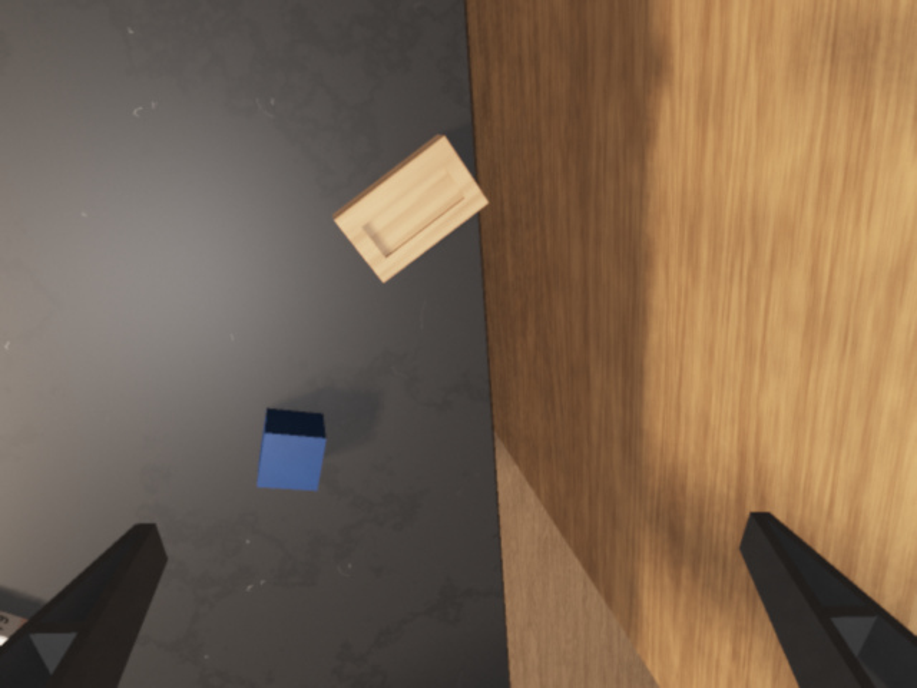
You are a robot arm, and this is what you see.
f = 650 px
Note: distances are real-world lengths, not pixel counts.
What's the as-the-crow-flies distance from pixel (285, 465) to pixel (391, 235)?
About 0.122 metres
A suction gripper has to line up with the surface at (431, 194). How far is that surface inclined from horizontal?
About 0°
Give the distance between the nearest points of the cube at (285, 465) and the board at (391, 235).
About 0.080 metres
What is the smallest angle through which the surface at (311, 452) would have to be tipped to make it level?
About 0°
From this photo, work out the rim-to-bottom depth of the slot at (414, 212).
About 0.004 metres
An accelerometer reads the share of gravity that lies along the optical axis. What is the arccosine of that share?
About 24°
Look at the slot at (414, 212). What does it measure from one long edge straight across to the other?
About 0.019 metres
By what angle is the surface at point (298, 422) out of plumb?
About 0°
